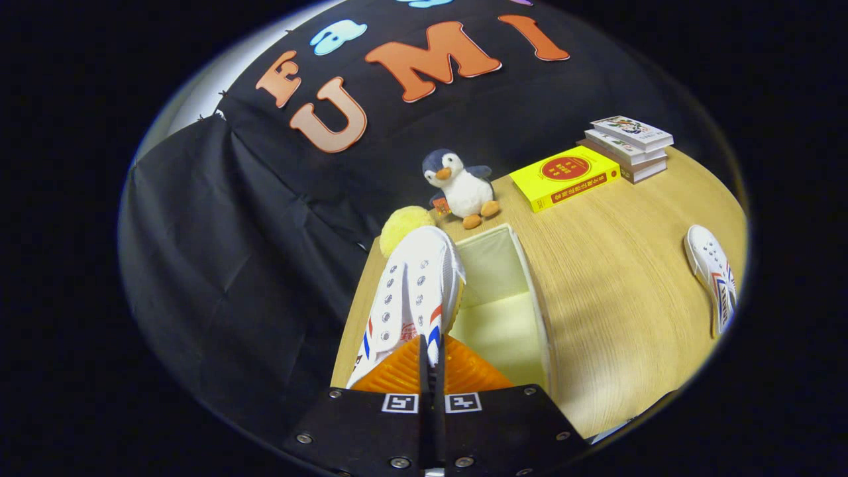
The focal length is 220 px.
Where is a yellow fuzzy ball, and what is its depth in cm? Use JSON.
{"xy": [404, 225], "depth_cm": 52.5}
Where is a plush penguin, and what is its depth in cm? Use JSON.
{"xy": [462, 185], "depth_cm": 50.0}
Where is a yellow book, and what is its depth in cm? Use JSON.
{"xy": [564, 176], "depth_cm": 41.7}
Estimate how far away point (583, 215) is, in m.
0.360
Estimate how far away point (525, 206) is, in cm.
48.5
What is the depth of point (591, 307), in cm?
24.1
